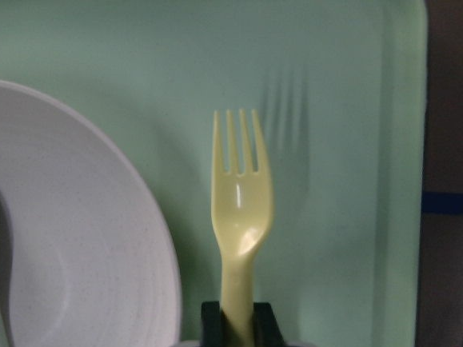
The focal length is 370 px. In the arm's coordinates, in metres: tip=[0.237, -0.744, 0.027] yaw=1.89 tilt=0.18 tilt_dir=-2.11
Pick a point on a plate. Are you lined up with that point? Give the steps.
Plate: pixel (89, 289)
Going straight down, the gripper lands at: (236, 326)
Offset right in the picture ≈ -0.074 m
Offset up in the picture ≈ 0.011 m
Picture right, in the arm's axes = (cos(yaw), sin(yaw)) = (cos(1.89), sin(1.89)) = (-0.314, 0.949)
Picture up, in the arm's axes = (-sin(yaw), cos(yaw)) = (-0.949, -0.314)
Move = offset right · picture right + offset up · picture up = -0.074 · (-0.314, 0.949) + 0.011 · (-0.949, -0.314) = (0.013, -0.074) m
New position = tip + move = (0.237, -0.744) + (0.013, -0.074) = (0.250, -0.818) m
Distance to move = √(0.013² + (-0.074)²) = 0.075 m
Lined up (within 0.02 m)? 0.075 ≥ 0.02, so no
